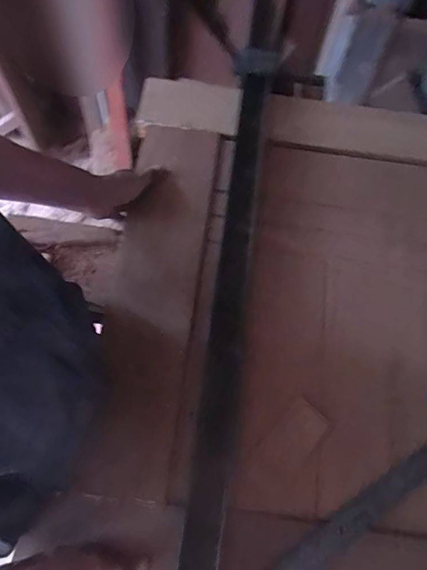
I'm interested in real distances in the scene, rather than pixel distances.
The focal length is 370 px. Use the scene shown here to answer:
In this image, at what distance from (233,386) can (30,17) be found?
1.040 metres

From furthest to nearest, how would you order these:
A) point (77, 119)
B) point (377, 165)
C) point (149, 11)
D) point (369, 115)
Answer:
point (77, 119) > point (149, 11) > point (377, 165) > point (369, 115)

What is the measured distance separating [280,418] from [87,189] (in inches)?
16.45

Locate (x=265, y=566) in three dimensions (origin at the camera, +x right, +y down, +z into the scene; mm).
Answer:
(65, 353, 425)

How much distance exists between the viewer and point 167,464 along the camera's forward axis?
1.543 ft

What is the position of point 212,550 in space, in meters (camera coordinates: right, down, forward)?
(-0.001, 0.330, 0.423)

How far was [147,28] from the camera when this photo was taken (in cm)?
102.0

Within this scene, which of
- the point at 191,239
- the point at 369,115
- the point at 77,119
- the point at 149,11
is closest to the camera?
the point at 191,239

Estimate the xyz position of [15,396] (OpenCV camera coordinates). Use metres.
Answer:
(-0.156, 0.090, 0.284)

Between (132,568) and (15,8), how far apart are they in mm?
1225

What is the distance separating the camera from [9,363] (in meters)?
0.280

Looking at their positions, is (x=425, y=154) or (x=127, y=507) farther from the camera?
(x=425, y=154)

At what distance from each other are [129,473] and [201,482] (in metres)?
0.095

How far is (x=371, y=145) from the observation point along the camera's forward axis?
75.1cm

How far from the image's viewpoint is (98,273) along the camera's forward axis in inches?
25.03

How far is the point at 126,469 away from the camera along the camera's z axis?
463 millimetres

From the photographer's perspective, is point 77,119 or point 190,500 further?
point 77,119

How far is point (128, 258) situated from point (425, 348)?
0.467 m

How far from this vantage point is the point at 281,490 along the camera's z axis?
45.4cm

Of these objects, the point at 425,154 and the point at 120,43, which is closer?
the point at 425,154

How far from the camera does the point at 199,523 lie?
437 millimetres

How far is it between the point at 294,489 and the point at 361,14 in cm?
111.6

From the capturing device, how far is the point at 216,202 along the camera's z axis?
643mm
